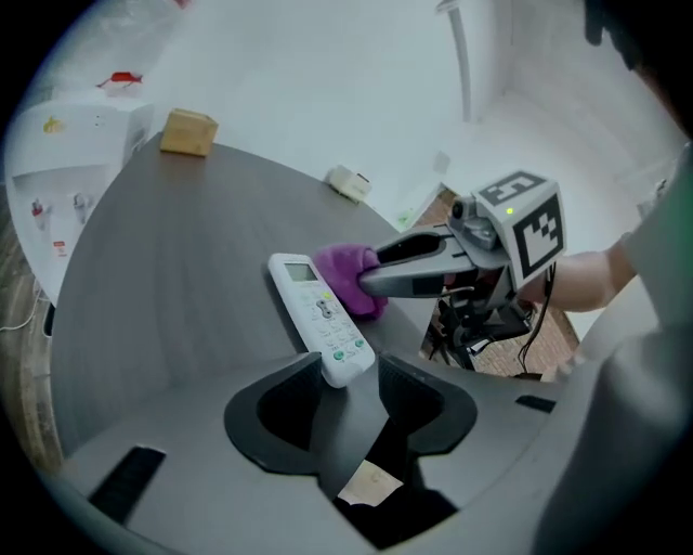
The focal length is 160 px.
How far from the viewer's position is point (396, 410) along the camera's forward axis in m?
0.073

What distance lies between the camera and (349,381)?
0.338 ft

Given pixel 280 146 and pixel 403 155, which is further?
pixel 403 155

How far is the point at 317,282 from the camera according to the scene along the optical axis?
0.152 m

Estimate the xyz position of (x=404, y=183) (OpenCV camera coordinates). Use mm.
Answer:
(498, -818, 1324)

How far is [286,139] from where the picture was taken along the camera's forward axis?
1.757 ft

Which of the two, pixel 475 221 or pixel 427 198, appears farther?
pixel 427 198

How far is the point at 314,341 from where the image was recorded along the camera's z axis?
0.109 meters

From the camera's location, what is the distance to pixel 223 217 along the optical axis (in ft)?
0.555

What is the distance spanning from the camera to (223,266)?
0.413 feet

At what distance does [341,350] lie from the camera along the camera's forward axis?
11.4 cm

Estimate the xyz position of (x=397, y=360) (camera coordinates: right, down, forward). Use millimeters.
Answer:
(28, 49, 85)

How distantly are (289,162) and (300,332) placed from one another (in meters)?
0.782

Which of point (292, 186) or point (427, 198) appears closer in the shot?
point (292, 186)

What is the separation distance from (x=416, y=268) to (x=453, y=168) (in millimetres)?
2111

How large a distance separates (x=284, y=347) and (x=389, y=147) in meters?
1.237

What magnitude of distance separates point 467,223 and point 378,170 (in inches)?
44.03

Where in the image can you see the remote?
(321, 317)
